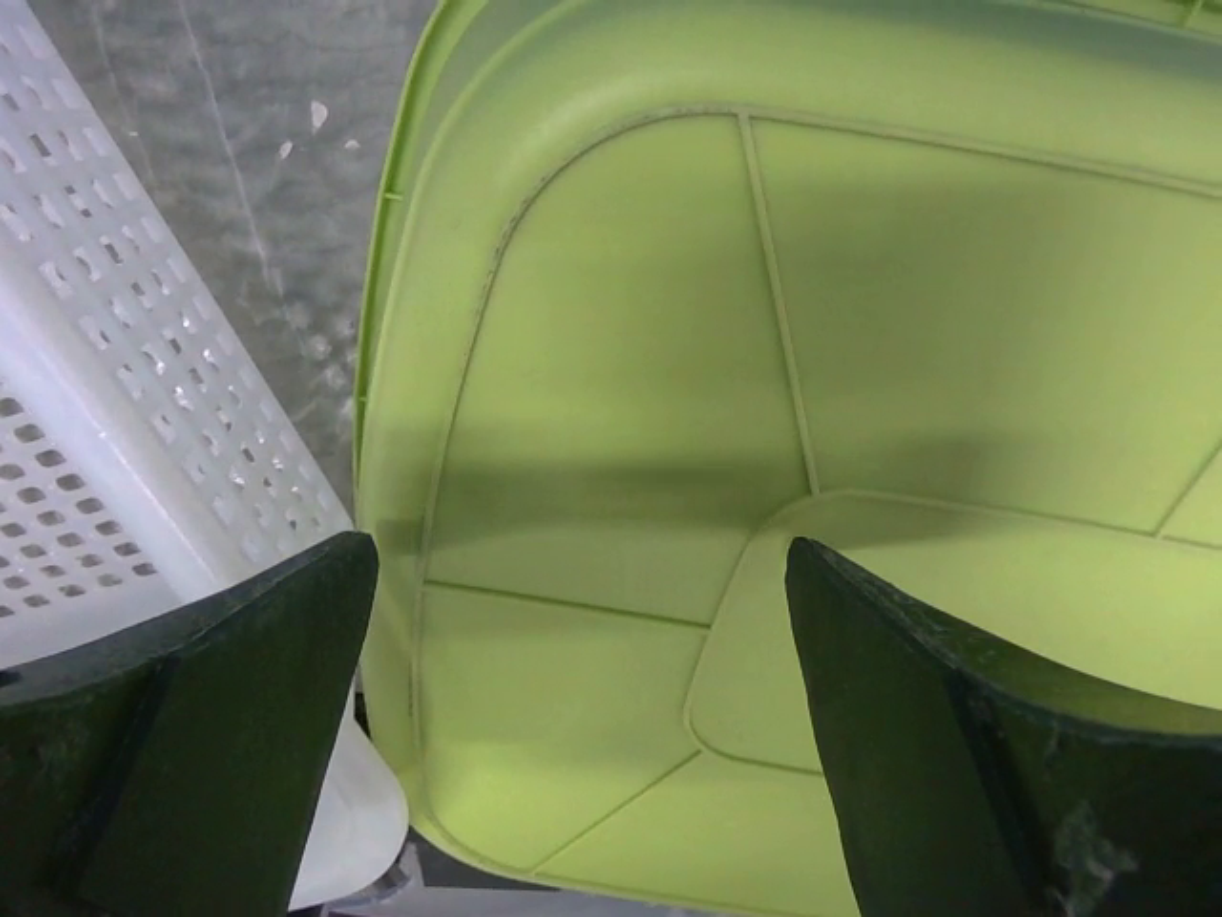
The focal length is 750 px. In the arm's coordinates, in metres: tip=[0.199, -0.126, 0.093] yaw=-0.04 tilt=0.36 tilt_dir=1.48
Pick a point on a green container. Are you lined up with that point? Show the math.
Green container: at (736, 276)
Where the gripper would land: (614, 540)
Offset right in the image ~ 0.021 m
Offset up in the image ~ 0.055 m
Image right, in the arm's axes = (cos(yaw), sin(yaw)) = (cos(-0.04), sin(-0.04)) = (0.999, -0.040)
Image up, in the arm's axes = (-sin(yaw), cos(yaw)) = (0.040, 0.999)
Move = offset right * image right + offset up * image up = 0.021 * (0.999, -0.040) + 0.055 * (0.040, 0.999) = (0.023, 0.054) m
Target = tip + move = (0.199, -0.126) + (0.023, 0.054) = (0.222, -0.072) m
Length of the move = sqrt(0.023**2 + 0.054**2) = 0.059 m
Lined up (within 0.02 m)? 0.059 >= 0.02, so no
